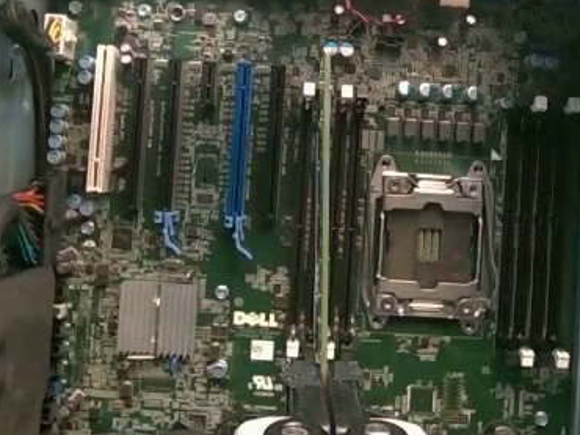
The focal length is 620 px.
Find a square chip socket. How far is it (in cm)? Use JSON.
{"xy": [428, 253], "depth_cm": 37.0}
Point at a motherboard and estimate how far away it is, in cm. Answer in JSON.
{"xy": [428, 151], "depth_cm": 37.5}
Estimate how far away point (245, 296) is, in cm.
37.0
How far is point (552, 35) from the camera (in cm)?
38.0
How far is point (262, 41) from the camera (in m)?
0.377
